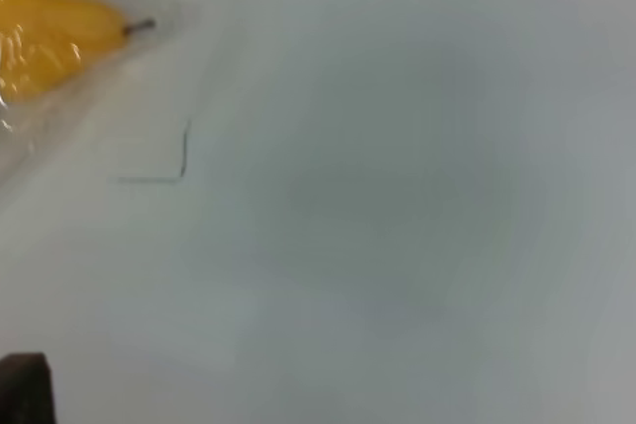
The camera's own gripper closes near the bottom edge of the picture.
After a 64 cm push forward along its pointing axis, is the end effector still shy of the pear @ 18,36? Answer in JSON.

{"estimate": false}

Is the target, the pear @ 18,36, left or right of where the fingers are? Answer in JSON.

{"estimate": "left"}

